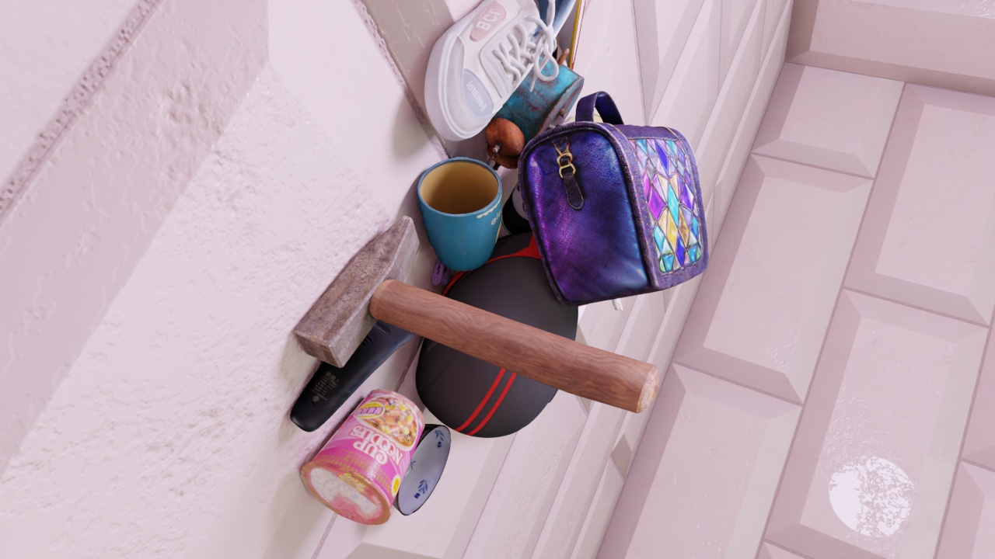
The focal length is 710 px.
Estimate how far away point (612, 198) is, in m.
0.712
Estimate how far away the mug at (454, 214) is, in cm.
76.1
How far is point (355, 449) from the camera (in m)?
0.672
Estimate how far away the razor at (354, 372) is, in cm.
68.3
